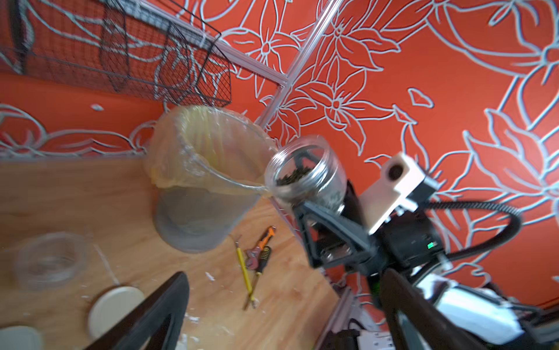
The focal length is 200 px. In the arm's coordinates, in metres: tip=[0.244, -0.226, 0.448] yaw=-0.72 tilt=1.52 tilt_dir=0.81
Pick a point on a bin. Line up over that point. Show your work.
Bin: at (193, 218)
Where the gripper would land: below the image
Gap right in the image ≈ -0.046 m
Gap up in the image ≈ 0.301 m
Image right, in the arm's axes = (cos(yaw), sin(yaw)) = (cos(-0.72), sin(-0.72)) = (0.752, -0.659)
Image up, in the arm's axes = (-sin(yaw), cos(yaw)) = (0.659, 0.752)
Move = gap right × image right + gap up × image up = -0.046 × (0.752, -0.659) + 0.301 × (0.659, 0.752) = (0.164, 0.257) m
New position = tip + move = (0.244, -0.226) + (0.164, 0.257) = (0.408, 0.031) m
Length of the move = √(0.164² + 0.257²) = 0.305 m
Already lined up (within 0.02 m)? 0.305 ≥ 0.02, so no
